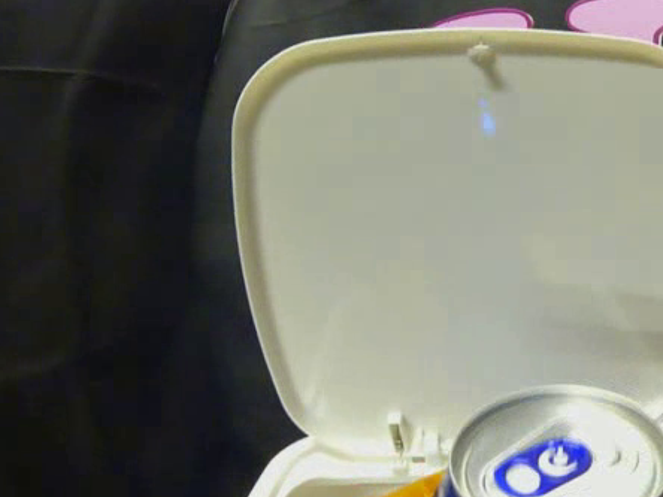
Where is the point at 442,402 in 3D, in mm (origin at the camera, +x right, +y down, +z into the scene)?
(41, 70, 178)

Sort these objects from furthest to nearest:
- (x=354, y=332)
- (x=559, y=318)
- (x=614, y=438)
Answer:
1. (x=354, y=332)
2. (x=559, y=318)
3. (x=614, y=438)

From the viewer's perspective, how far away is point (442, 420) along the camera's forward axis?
0.591 ft

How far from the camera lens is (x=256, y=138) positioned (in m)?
0.175

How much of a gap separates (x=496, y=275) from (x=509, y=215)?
25mm

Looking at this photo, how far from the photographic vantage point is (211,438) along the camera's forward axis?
0.837 meters

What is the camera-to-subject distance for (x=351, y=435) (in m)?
0.192

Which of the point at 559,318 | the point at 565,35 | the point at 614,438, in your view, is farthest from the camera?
the point at 559,318

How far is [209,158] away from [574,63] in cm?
73.6

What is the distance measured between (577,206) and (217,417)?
865 millimetres

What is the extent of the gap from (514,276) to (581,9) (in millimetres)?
395

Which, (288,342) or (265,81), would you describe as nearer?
(265,81)

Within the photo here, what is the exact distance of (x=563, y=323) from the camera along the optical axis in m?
0.160

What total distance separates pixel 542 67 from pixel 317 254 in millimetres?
111

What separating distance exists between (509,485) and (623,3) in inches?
18.91

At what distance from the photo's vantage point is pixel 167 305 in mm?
788

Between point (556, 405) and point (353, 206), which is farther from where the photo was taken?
point (353, 206)

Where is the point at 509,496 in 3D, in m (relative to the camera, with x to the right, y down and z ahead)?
(0.033, 0.063, 0.087)

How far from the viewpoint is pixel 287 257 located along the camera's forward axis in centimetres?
18.2

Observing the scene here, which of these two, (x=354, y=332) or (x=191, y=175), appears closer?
(x=354, y=332)

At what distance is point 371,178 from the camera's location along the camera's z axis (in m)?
0.168

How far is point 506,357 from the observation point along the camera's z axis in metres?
0.168

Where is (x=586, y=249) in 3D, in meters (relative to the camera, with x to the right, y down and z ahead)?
(0.091, 0.001, 0.151)
